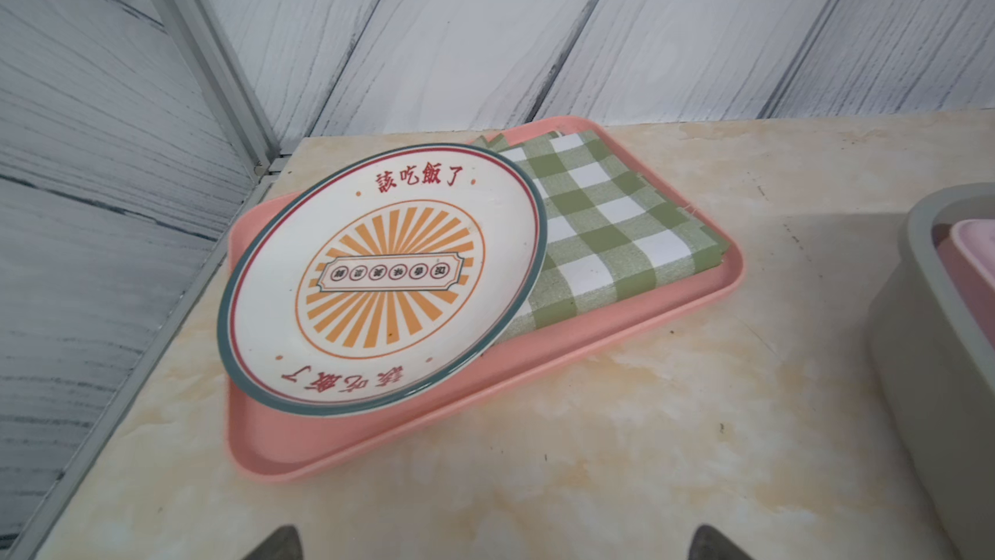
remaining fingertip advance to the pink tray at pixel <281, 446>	3.2 in
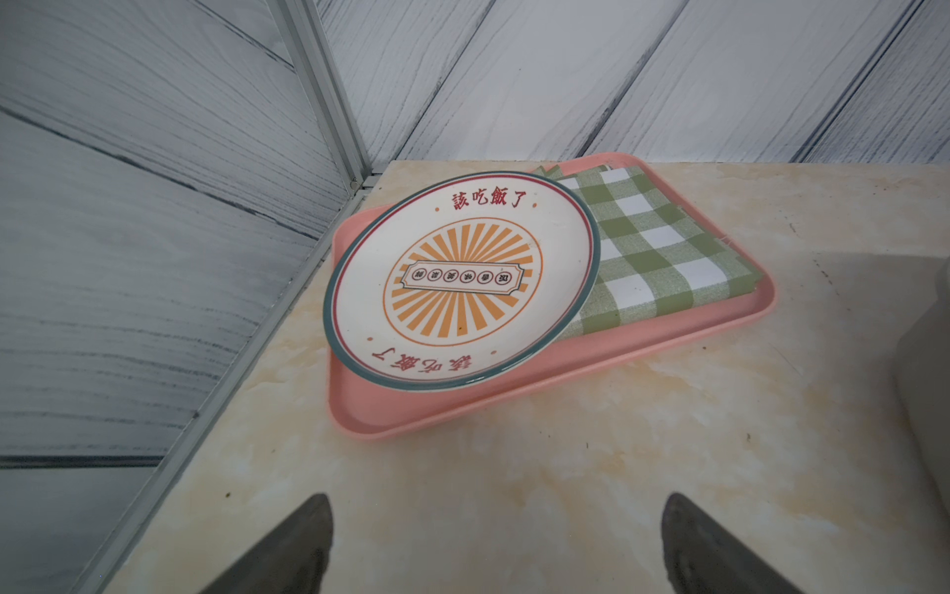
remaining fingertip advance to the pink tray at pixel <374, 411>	3.6 in
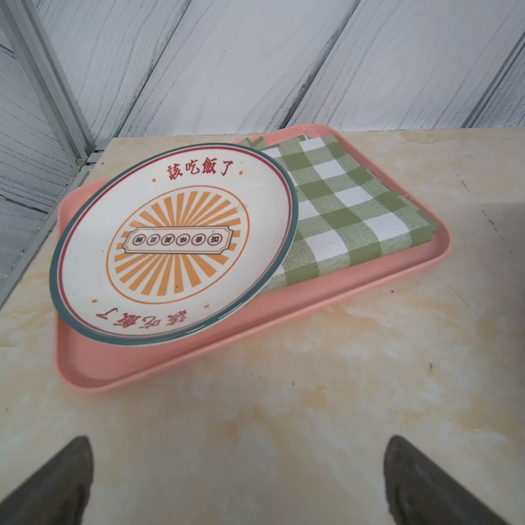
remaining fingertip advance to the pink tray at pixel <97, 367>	3.3 in
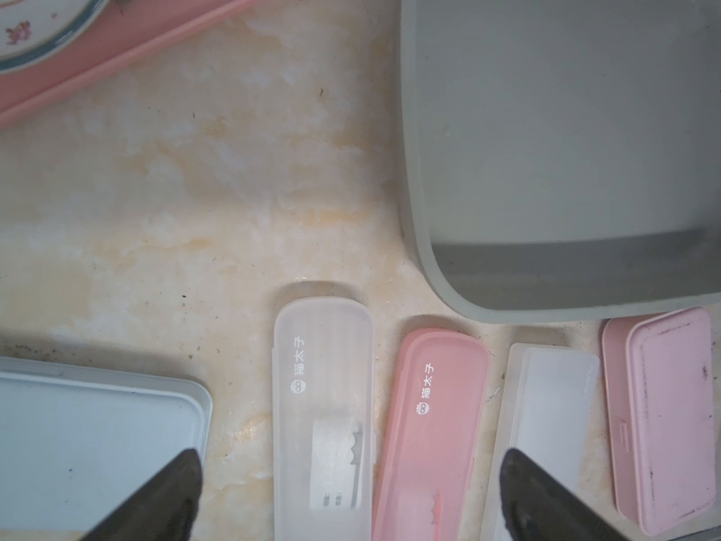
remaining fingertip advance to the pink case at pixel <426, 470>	3.9 in
